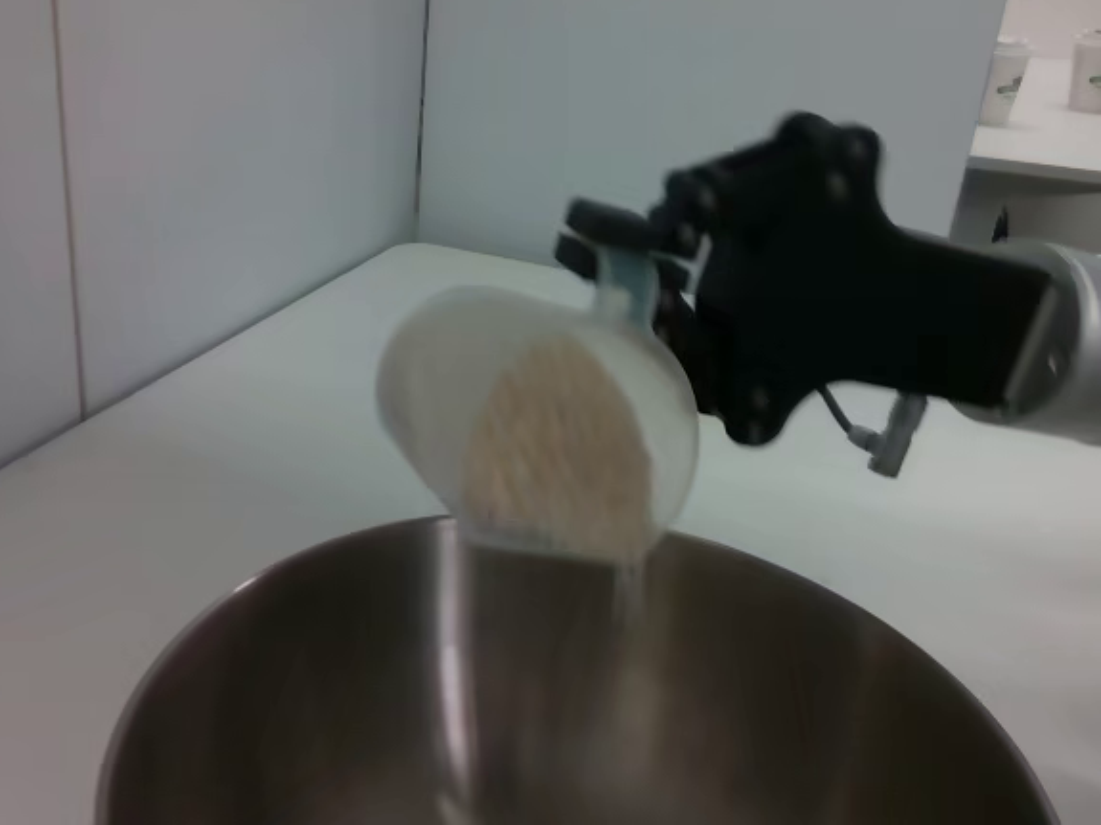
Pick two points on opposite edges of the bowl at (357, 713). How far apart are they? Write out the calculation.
Real size ≈ 20.9 cm
Edges: (150, 670), (946, 670)
Size in pixels = 946 - 150 = 796 px
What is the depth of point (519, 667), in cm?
38.2
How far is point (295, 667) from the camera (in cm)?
34.7
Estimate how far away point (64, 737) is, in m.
0.401
